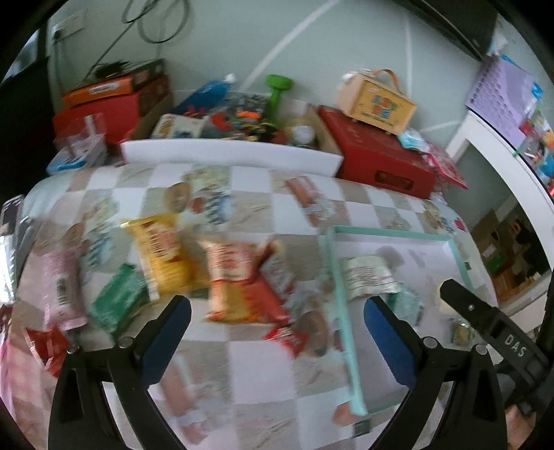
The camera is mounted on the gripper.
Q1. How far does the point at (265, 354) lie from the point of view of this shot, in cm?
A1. 18.8 centimeters.

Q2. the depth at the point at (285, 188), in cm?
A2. 31.7 centimeters.

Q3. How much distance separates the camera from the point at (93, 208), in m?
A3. 0.224 meters.

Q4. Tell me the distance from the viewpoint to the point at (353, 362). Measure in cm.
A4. 17.2 centimeters.

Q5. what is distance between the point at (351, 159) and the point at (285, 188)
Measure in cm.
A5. 20.2 centimeters.

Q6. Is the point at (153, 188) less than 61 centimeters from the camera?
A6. Yes.

